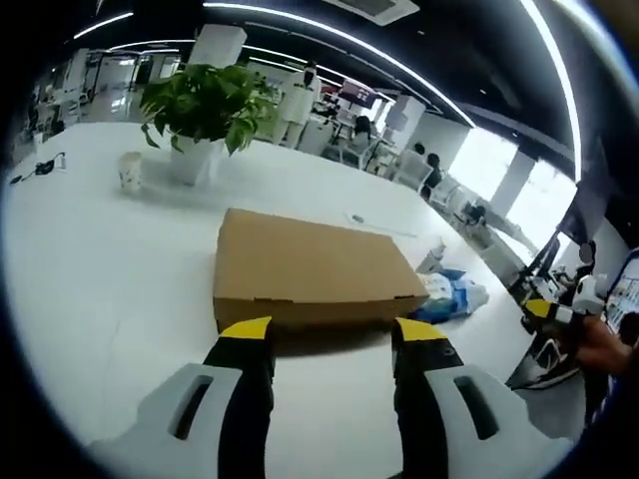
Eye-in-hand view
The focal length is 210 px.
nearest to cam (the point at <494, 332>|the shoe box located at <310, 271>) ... the shoe box located at <310, 271>
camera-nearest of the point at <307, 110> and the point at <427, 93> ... the point at <307, 110>
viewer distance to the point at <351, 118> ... 3.23 m
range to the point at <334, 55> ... 4.16 m
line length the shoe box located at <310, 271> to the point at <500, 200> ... 5.44 m
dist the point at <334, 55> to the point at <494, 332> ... 6.23 m
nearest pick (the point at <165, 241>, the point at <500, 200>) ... the point at <165, 241>
